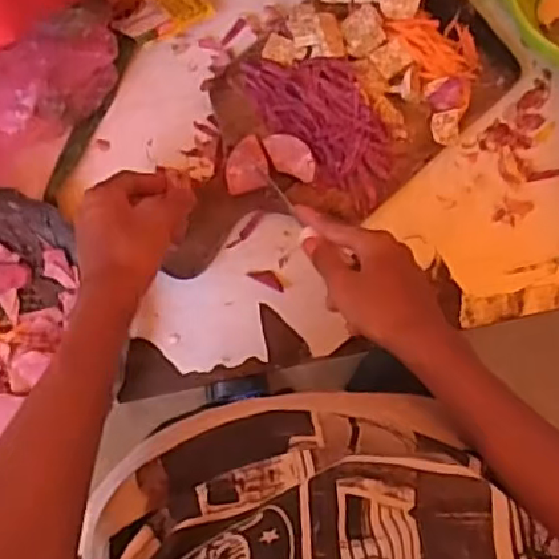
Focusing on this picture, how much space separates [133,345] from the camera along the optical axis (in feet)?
2.13

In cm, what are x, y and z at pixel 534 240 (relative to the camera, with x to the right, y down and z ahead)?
(22.7, -3.4, 67.4)

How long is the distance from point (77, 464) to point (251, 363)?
0.25 m

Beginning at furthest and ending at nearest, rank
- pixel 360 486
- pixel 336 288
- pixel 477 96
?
pixel 477 96 → pixel 336 288 → pixel 360 486

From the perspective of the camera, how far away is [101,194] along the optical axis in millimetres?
573

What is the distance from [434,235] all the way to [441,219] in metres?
0.01

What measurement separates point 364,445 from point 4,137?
361mm

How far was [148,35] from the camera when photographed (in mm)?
657

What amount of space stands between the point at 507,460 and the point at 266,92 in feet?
1.21

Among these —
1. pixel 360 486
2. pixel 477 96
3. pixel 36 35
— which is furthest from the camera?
pixel 477 96

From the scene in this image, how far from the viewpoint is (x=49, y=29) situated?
0.61 m

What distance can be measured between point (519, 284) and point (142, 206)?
330mm

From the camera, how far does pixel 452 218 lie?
2.202 feet

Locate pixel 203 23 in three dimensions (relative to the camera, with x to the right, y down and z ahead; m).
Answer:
(-0.060, -0.211, 0.680)

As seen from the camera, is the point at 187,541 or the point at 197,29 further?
the point at 197,29

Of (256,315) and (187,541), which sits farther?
(256,315)

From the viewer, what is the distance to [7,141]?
0.61 metres

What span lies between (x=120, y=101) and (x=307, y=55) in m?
0.16

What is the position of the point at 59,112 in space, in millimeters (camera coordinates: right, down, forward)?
(-169, -128, 642)

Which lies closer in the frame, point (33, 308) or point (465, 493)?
point (465, 493)

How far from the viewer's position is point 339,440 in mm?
433

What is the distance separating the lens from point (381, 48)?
658 mm

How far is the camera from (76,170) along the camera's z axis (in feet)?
2.17
